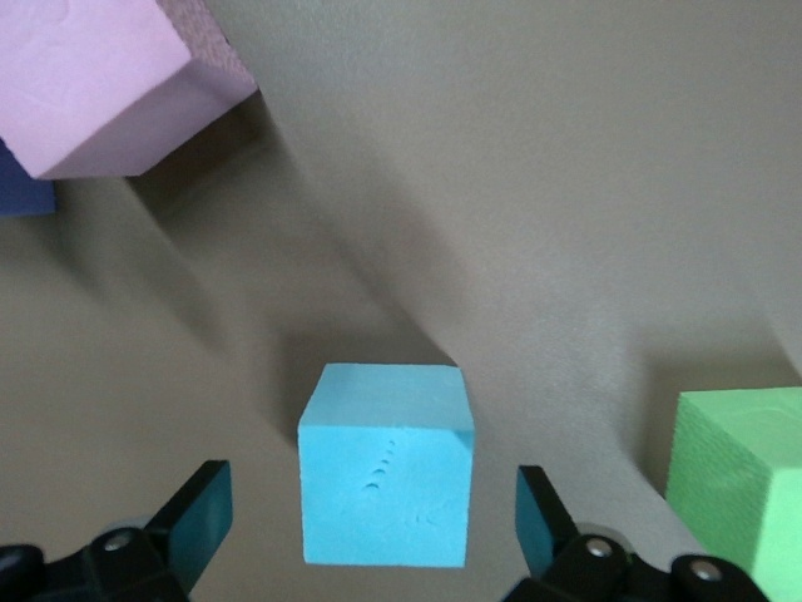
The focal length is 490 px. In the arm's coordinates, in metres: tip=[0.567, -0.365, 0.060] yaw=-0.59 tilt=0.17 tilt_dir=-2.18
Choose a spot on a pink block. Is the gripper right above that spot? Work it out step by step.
Pink block: pixel (109, 82)
Where the gripper would land: (375, 476)
Error right in the image ≈ -0.071 m
Error up in the image ≈ 0.131 m
Image right, in the arm's axes = (cos(yaw), sin(yaw)) = (cos(-0.59), sin(-0.59)) = (0.831, -0.556)
Image up, in the arm's axes = (-sin(yaw), cos(yaw)) = (0.556, 0.831)
Move = error right · image right + error up · image up = -0.071 · (0.831, -0.556) + 0.131 · (0.556, 0.831) = (0.014, 0.148) m
New position = tip + move = (0.567, -0.365) + (0.014, 0.148) = (0.581, -0.217) m
Length of the move = √(0.014² + 0.148²) = 0.149 m
Lined up (within 0.02 m)? 0.149 ≥ 0.02, so no
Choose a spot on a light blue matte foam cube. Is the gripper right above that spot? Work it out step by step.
Light blue matte foam cube: pixel (385, 432)
Where the gripper would land: (375, 476)
Error right in the image ≈ 0.004 m
Error up in the image ≈ 0.017 m
Image right, in the arm's axes = (cos(yaw), sin(yaw)) = (cos(-0.59), sin(-0.59)) = (0.831, -0.556)
Image up, in the arm's axes = (-sin(yaw), cos(yaw)) = (0.556, 0.831)
Move = error right · image right + error up · image up = 0.004 · (0.831, -0.556) + 0.017 · (0.556, 0.831) = (0.013, 0.012) m
New position = tip + move = (0.567, -0.365) + (0.013, 0.012) = (0.580, -0.353) m
Length of the move = √(0.013² + 0.012²) = 0.018 m
Lined up (within 0.02 m)? 0.018 < 0.02, so yes
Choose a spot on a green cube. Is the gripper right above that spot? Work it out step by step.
Green cube: pixel (736, 454)
Where the gripper would land: (375, 476)
Error right in the image ≈ 0.139 m
Error up in the image ≈ -0.004 m
Image right, in the arm's axes = (cos(yaw), sin(yaw)) = (cos(-0.59), sin(-0.59)) = (0.831, -0.556)
Image up, in the arm's axes = (-sin(yaw), cos(yaw)) = (0.556, 0.831)
Move = error right · image right + error up · image up = 0.139 · (0.831, -0.556) + (-0.004) · (0.556, 0.831) = (0.113, -0.081) m
New position = tip + move = (0.567, -0.365) + (0.113, -0.081) = (0.680, -0.446) m
Length of the move = √(0.113² + (-0.081)²) = 0.139 m
Lined up (within 0.02 m)? 0.139 ≥ 0.02, so no
